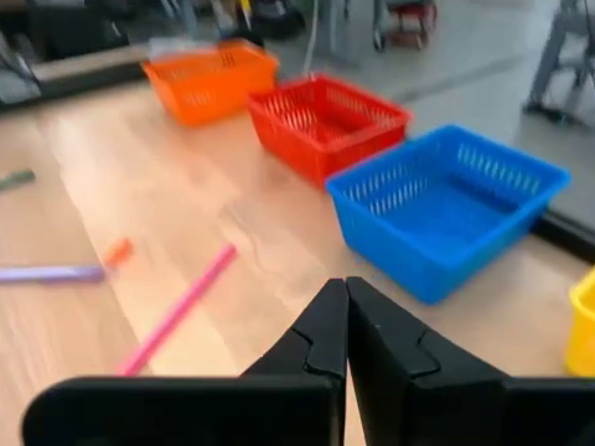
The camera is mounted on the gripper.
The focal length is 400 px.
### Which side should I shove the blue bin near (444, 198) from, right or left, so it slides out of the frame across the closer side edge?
Left

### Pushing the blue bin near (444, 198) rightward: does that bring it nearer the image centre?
No

